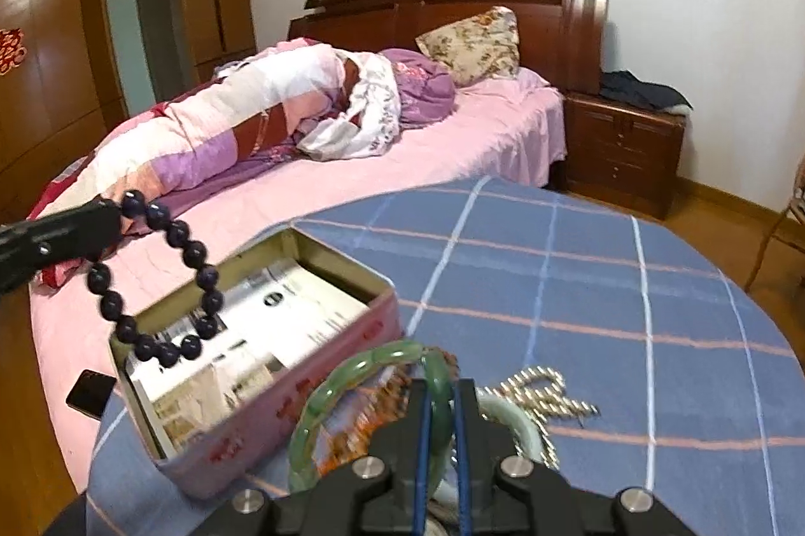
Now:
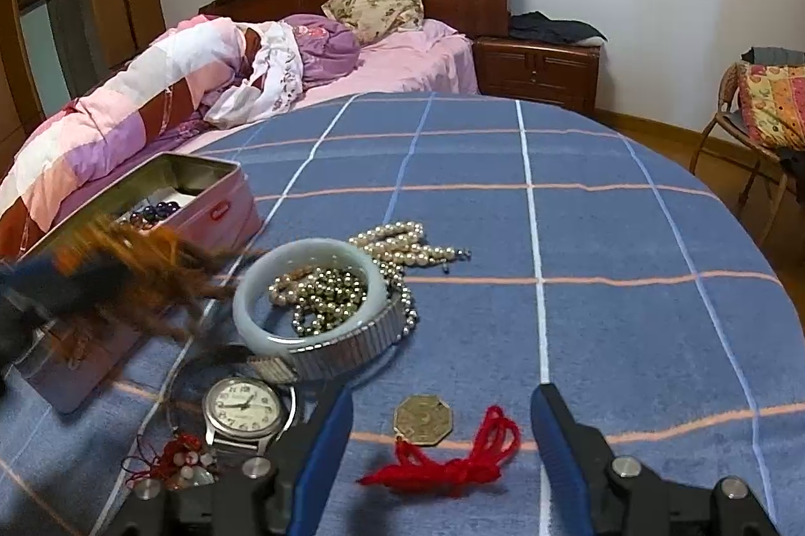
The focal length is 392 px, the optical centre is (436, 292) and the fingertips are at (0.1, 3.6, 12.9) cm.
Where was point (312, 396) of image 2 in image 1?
[473, 532]
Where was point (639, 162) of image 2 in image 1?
[736, 312]
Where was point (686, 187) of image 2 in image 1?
[771, 345]
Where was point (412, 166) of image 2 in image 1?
[546, 297]
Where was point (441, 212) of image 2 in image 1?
[575, 358]
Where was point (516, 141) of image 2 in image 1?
[636, 277]
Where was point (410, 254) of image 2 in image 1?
[552, 405]
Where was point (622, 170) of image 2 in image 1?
[722, 322]
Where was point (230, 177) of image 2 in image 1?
[385, 300]
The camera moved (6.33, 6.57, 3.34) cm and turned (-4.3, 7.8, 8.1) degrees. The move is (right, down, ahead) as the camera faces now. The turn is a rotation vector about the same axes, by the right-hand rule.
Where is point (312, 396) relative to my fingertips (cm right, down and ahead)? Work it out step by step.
Match in image 1: (473, 532)
Lens distortion: too large to triangulate
Estimated depth ≈ 15.6 cm
Right of the camera ≈ -5.3 cm
Down from the camera ≈ 4.4 cm
From the fingertips = (right, down, depth) − fingertips = (-5.3, 4.4, 15.6) − (0.1, 3.6, 12.9) = (-5.4, 0.8, 2.7) cm
Between the fingers? no
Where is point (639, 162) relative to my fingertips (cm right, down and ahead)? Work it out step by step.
Match in image 1: (736, 312)
Lens distortion: too large to triangulate
Estimated depth ≈ 26.6 cm
Right of the camera ≈ 16.0 cm
Down from the camera ≈ -10.3 cm
From the fingertips = (right, down, depth) − fingertips = (16.0, -10.3, 26.6) − (0.1, 3.6, 12.9) = (15.9, -13.9, 13.7) cm
Between the fingers? no
